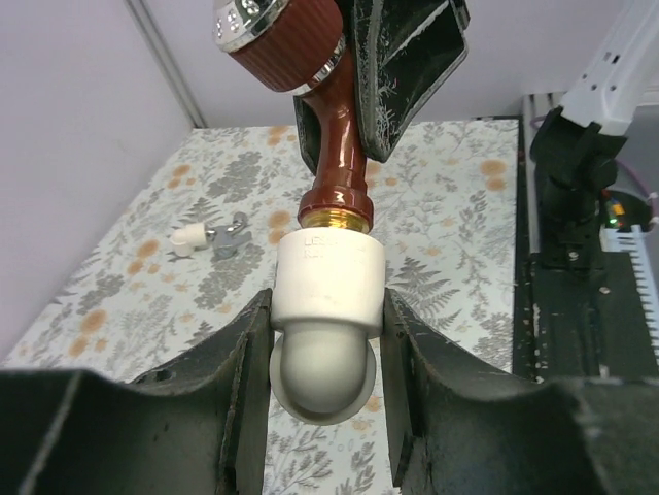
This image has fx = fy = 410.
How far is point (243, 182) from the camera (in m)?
0.764
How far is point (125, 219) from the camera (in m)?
0.771
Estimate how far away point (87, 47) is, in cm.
70.7
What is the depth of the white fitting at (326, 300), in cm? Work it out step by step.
Real size ~ 6.0 cm
Edges: (320, 424), (331, 227)
Apparent size = sqrt((331 - 320)**2 + (424 - 227)**2) = 197 px
Depth = focal length * real size / apparent size = 410 * 6.0 / 197 = 12.5 cm
